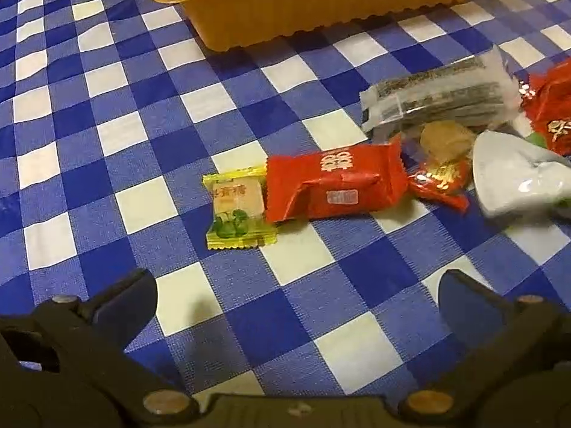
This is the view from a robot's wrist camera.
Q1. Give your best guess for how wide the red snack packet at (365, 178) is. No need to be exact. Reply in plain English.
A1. I'd say 3 cm.

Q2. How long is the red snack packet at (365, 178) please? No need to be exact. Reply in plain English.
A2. I'd put the red snack packet at (365, 178) at 6 cm.

